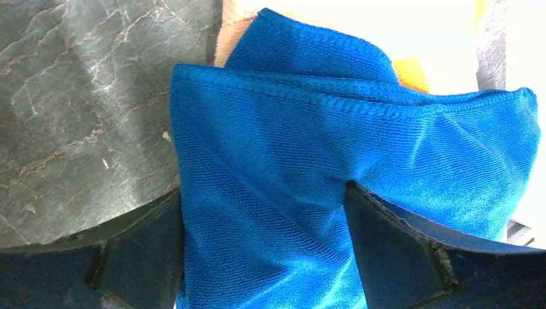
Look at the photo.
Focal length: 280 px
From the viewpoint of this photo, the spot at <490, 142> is 17 centimeters away.
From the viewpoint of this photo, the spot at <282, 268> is 13 centimeters away.
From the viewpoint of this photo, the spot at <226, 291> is 13 centimeters away.
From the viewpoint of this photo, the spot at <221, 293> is 13 centimeters away.
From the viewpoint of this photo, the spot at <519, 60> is 24 centimeters away.
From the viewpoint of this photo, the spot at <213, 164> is 12 centimeters away.
